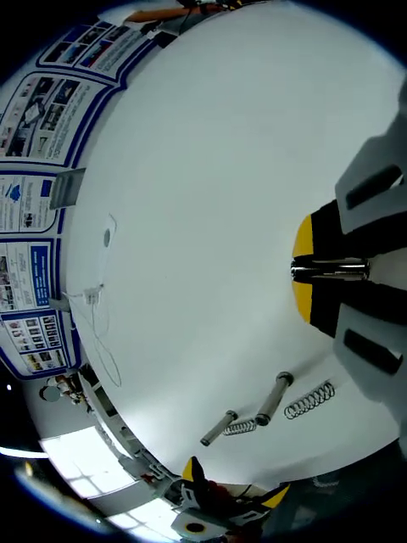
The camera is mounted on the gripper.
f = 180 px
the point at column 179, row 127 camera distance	0.204 m
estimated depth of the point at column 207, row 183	0.177 m
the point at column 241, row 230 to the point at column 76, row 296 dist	0.770 m
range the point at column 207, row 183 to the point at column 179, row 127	0.130 m
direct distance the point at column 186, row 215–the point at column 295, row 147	0.137 m
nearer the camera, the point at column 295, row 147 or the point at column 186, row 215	the point at column 295, row 147
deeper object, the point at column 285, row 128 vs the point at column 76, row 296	the point at column 76, row 296
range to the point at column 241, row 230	0.157 m
